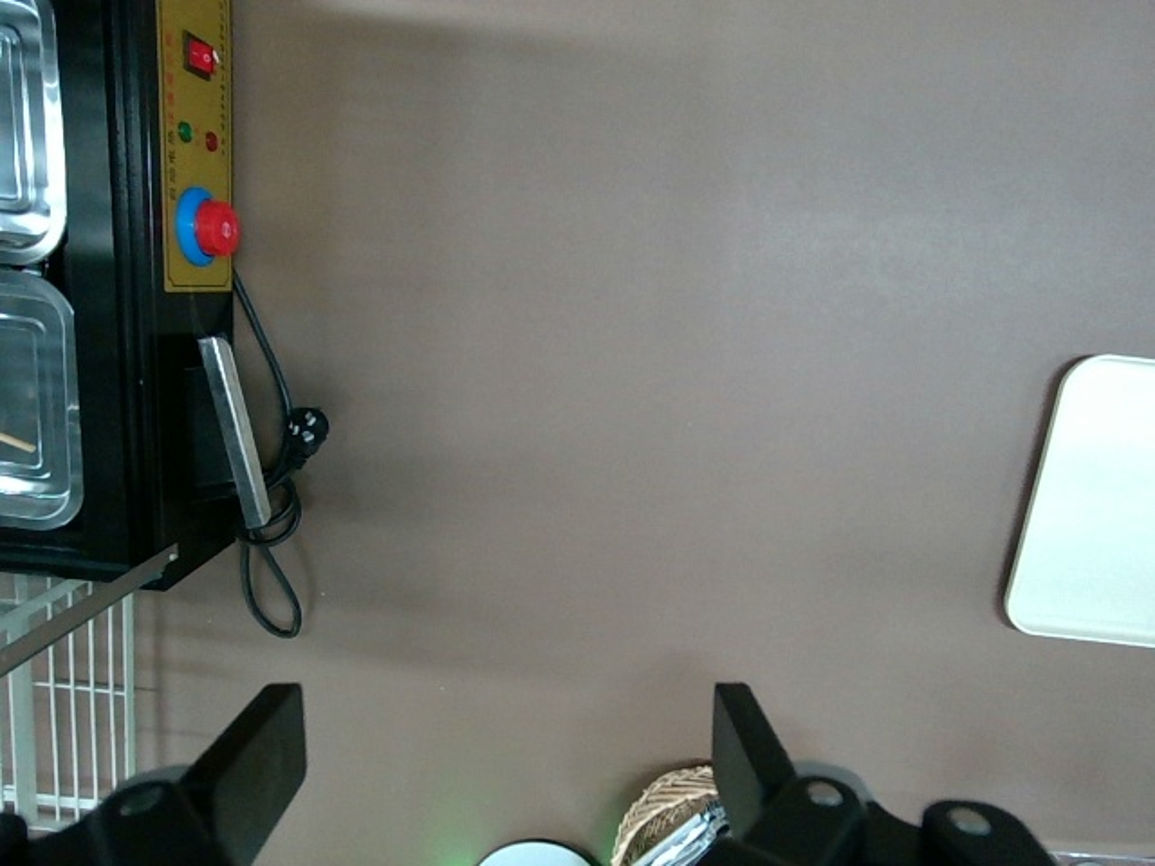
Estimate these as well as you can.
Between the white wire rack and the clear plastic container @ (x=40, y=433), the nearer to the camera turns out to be the clear plastic container.
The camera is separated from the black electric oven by 44.6 centimetres.
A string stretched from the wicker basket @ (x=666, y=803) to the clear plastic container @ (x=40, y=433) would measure 58.8 centimetres.
